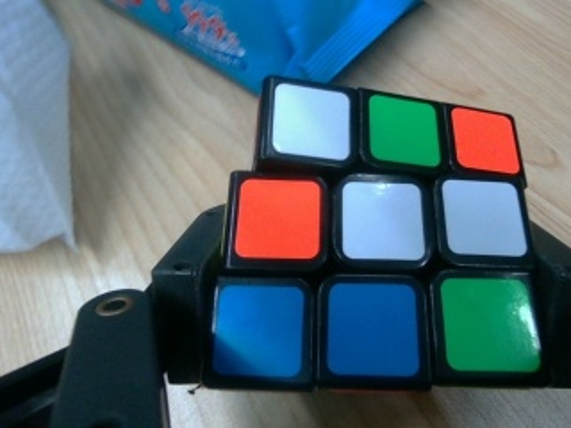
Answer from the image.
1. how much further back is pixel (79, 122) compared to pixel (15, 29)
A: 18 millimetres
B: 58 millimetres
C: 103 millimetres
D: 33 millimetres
B
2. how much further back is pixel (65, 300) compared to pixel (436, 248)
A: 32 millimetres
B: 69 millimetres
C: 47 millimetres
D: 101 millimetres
B
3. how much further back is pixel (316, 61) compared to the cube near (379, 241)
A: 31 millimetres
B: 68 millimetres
B
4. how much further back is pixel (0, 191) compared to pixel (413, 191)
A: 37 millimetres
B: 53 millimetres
B
